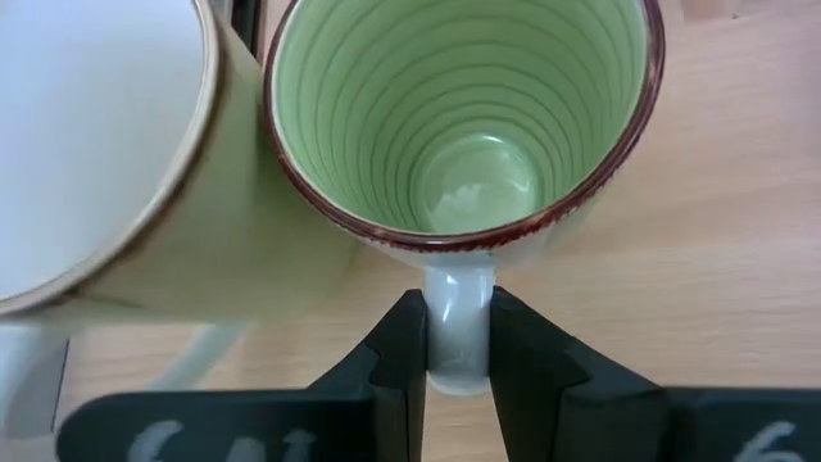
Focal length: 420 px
Query: If the handle at pixel column 457, row 284 should be pushed toward the mug at pixel column 160, row 229, do the fingers go on its right or left side in the camera image?
Result: right
Query: Scanning the image right to left, which of the handle at pixel column 457, row 284 or the mug at pixel column 160, row 229 would the arm reach last?
Result: the mug
